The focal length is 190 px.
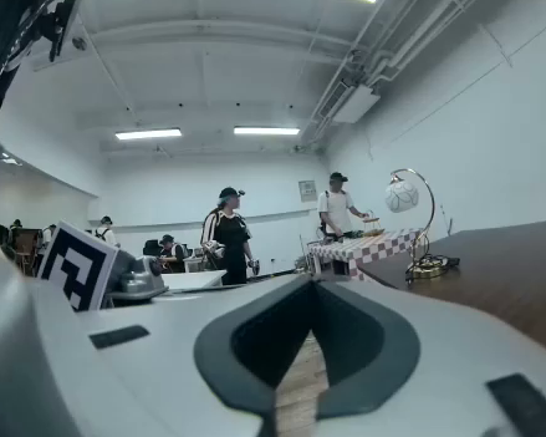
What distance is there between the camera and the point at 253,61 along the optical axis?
7.087ft

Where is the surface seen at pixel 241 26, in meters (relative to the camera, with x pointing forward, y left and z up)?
(1.616, 0.521, 2.280)

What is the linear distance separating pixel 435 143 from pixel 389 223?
62.03 inches

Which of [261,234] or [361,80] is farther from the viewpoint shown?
[261,234]

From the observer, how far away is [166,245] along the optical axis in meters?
3.210

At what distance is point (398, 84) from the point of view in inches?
76.71

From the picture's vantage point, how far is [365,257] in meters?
1.490

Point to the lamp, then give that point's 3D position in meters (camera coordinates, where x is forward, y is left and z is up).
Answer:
(403, 194), at (0.555, -0.454, 0.069)

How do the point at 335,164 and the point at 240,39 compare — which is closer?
the point at 240,39

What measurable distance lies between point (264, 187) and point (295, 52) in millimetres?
2876

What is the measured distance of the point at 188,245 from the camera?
4.016 meters

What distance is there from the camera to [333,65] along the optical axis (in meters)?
2.215

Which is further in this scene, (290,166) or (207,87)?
(290,166)

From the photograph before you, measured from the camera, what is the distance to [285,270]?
14.350ft

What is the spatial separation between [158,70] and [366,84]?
3.075 meters

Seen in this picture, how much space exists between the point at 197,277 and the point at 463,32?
3672 millimetres

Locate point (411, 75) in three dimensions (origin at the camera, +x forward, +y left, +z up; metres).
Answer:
(1.688, -1.890, 1.979)

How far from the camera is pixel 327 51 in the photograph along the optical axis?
1.983 meters
